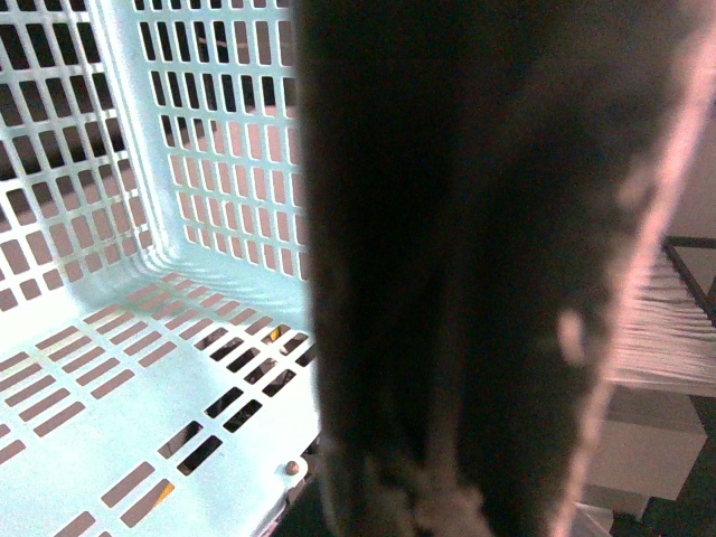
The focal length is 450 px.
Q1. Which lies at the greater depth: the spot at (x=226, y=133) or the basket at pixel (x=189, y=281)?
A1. The basket at pixel (x=189, y=281).

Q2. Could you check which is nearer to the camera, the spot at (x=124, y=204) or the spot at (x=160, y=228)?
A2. The spot at (x=124, y=204).

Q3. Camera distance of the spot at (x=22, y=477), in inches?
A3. 8.4 inches.

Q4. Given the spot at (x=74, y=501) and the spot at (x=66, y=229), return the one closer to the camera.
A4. The spot at (x=74, y=501).

